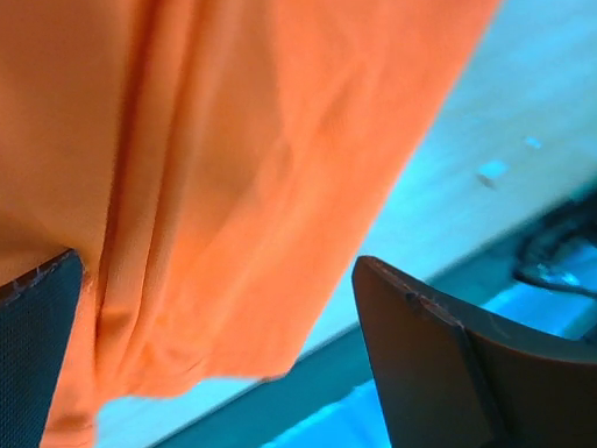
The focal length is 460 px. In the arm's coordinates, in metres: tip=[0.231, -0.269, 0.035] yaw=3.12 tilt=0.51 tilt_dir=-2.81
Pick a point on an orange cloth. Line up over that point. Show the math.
Orange cloth: pixel (189, 102)
Spot straight below the gripper: (189, 215)
Offset right in the picture ≈ 0.000 m
Offset up in the picture ≈ 0.046 m
Picture right, in the arm's axes = (cos(yaw), sin(yaw)) = (cos(3.12), sin(3.12)) = (-1.000, 0.022)
Picture up, in the arm's axes = (-sin(yaw), cos(yaw)) = (-0.022, -1.000)
Move = offset right × picture right + offset up × picture up = 0.000 × (-1.000, 0.022) + 0.046 × (-0.022, -1.000) = (-0.001, -0.046) m
New position = tip + move = (0.231, -0.269) + (-0.001, -0.046) = (0.230, -0.315) m
Distance to move = √((-0.001)² + (-0.046)²) = 0.046 m
Lined up to begin with (within 0.02 m)? 0.046 ≥ 0.02, so no
